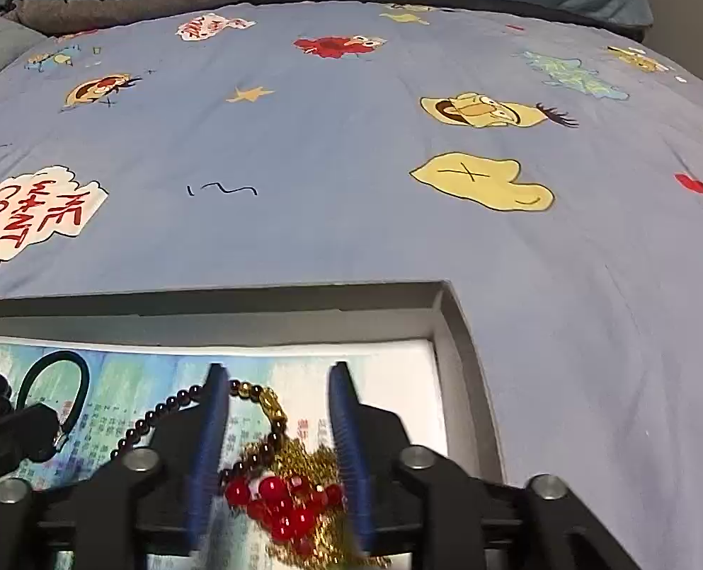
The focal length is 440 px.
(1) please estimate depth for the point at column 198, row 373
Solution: Around 7.1 in.
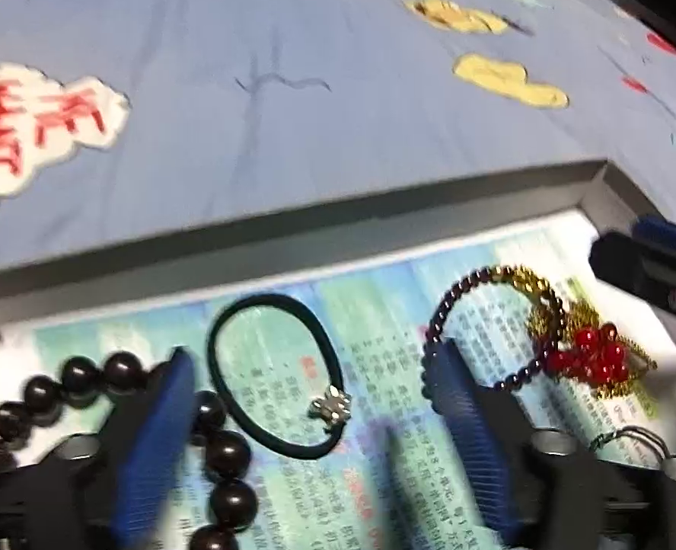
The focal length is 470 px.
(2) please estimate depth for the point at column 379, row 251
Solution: Around 7.3 in.
